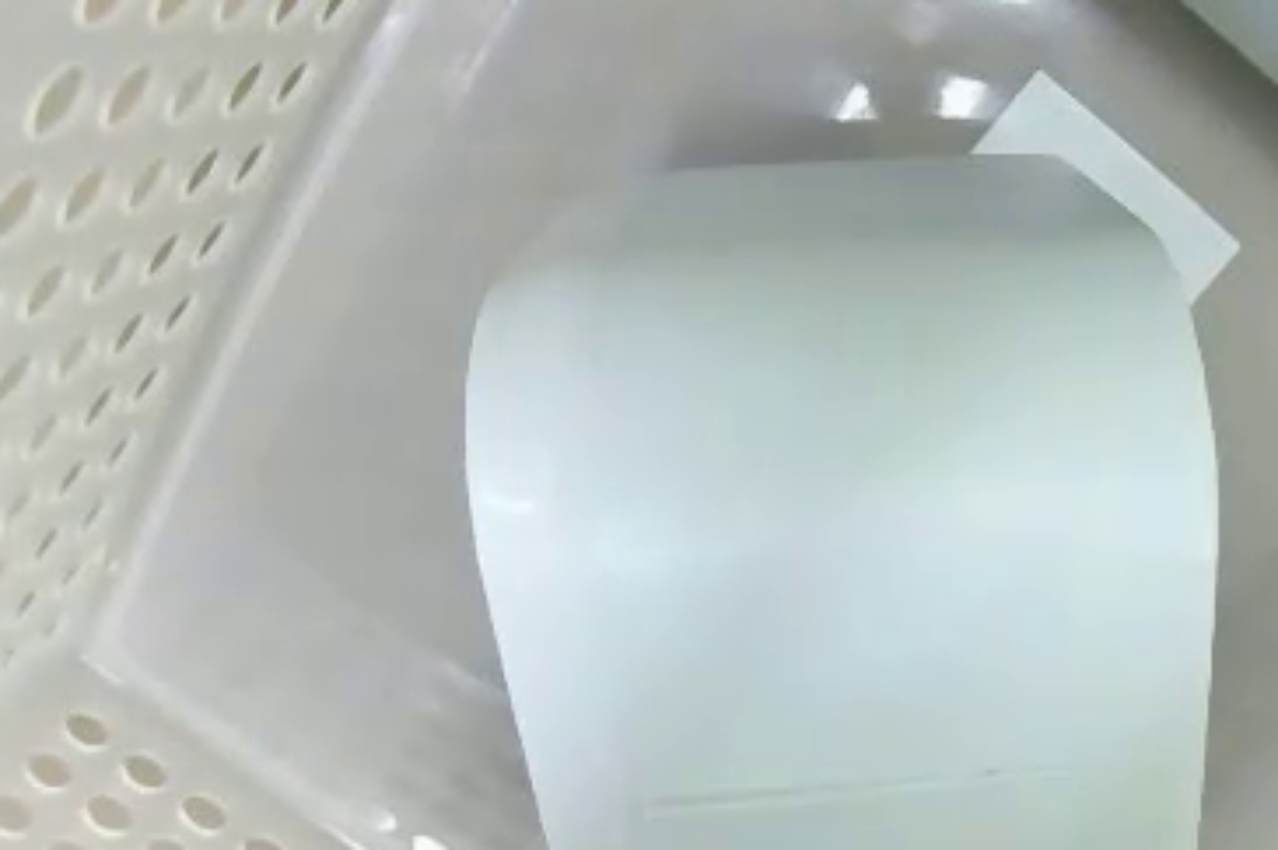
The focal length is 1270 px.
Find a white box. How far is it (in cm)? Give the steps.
Location: (845, 694)
Edges: (528, 754), (1206, 715)
Span in the image = √((1206 - 528)² + (754 - 715)²) = 679 px
Physical span ≈ 4.3 cm
Depth = focal length · physical span / span in the image = 1270 · 4.3 / 679 = 8.0 cm
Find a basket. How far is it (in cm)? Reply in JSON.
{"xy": [57, 344], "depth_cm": 13.6}
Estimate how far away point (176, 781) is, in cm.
18.5
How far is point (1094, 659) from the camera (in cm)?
7.6
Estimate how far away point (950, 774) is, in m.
0.079
